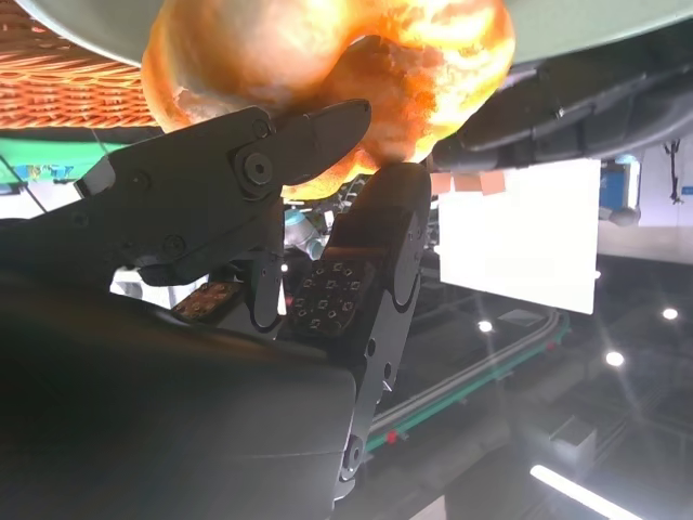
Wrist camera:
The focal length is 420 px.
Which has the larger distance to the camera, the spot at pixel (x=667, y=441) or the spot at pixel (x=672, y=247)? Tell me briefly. The spot at pixel (x=672, y=247), I'd say.
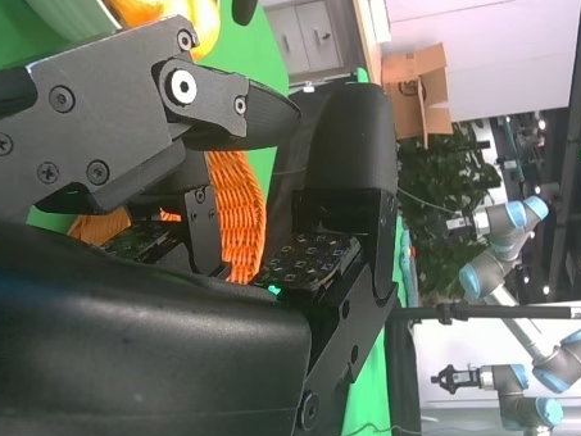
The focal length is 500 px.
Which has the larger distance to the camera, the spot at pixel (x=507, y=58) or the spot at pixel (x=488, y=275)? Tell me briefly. The spot at pixel (x=507, y=58), I'd say.
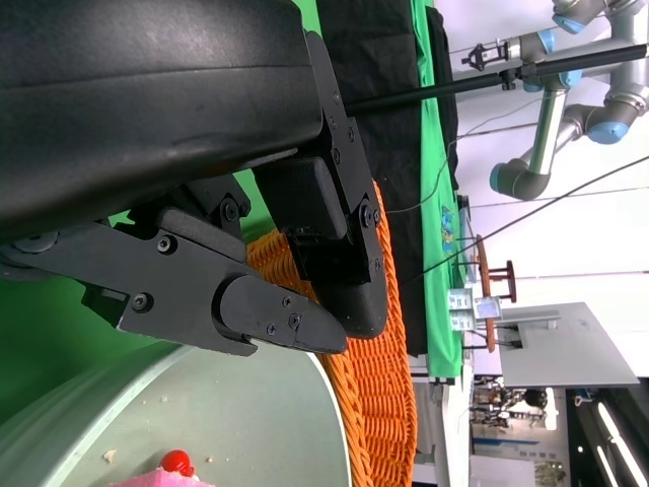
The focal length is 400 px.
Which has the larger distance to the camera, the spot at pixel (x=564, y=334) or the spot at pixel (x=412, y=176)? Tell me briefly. The spot at pixel (x=564, y=334), I'd say.
